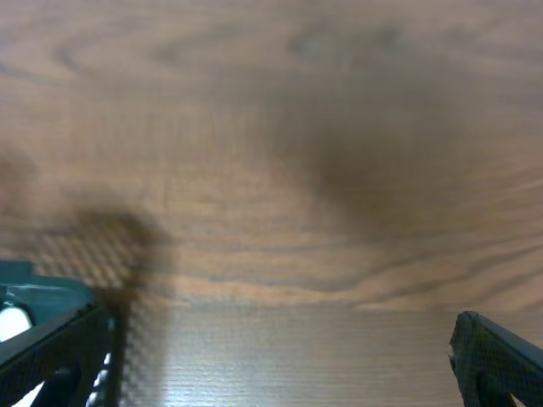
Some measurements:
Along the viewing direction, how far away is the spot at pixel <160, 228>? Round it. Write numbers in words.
thirteen inches
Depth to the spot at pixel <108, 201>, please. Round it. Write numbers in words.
thirteen inches
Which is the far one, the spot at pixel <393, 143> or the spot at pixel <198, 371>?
the spot at pixel <393, 143>
